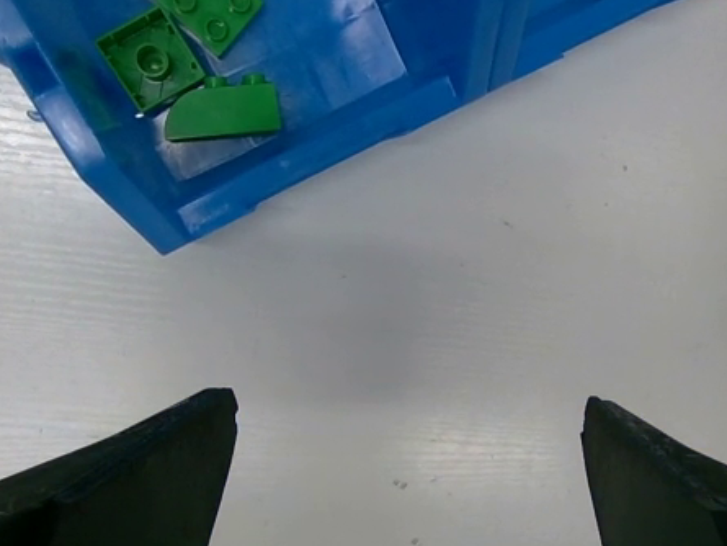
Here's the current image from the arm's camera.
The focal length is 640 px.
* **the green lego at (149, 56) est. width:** 1.2 inches
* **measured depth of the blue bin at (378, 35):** 12.0 inches
